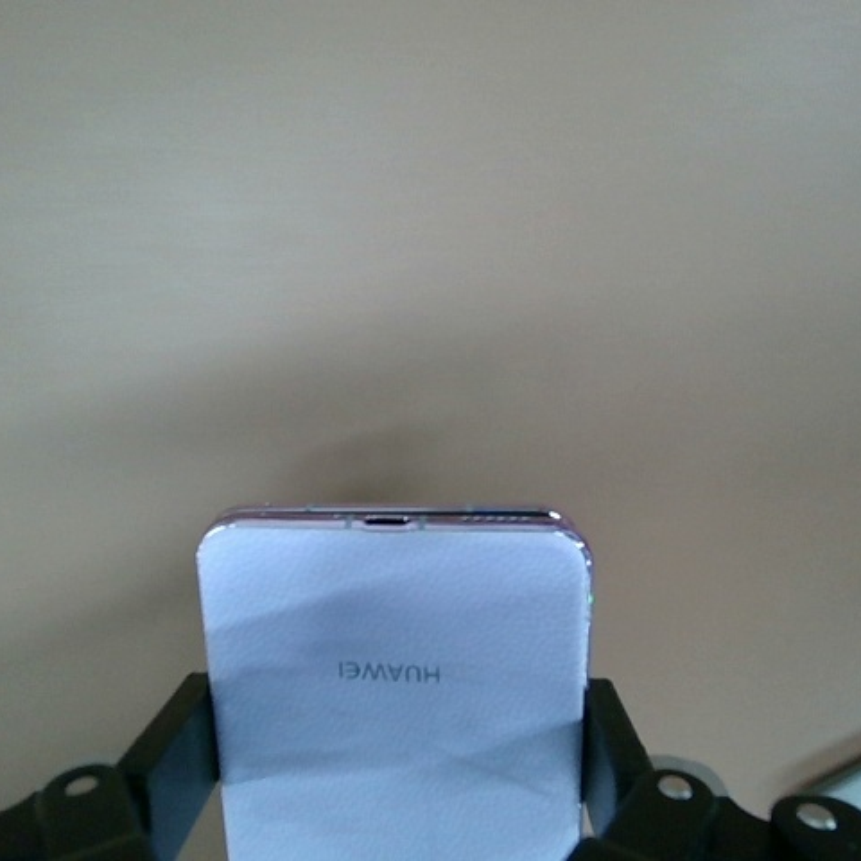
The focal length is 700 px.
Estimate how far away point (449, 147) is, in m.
0.289
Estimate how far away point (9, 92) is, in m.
0.248
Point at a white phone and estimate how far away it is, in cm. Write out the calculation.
Pixel: (399, 650)
Edge pixels: (210, 683), (585, 683)
Size in the image = 585 − 210 = 375 px
True size ≈ 7.4 cm
Distance from the camera = focal length × true size ÷ size in the image = 700 × 7.4 ÷ 375 = 13.8 cm
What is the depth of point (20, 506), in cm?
27.3
